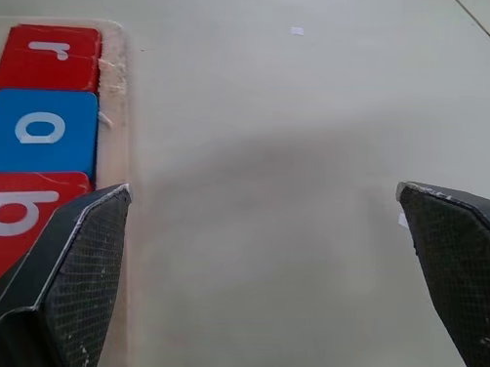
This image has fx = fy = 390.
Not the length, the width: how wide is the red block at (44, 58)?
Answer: Just about 3.2 centimetres.
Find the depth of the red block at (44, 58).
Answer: About 13.0 centimetres.
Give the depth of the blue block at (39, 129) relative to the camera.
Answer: That's 11.5 centimetres.
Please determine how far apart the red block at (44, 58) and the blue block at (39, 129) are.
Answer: About 3.1 centimetres.
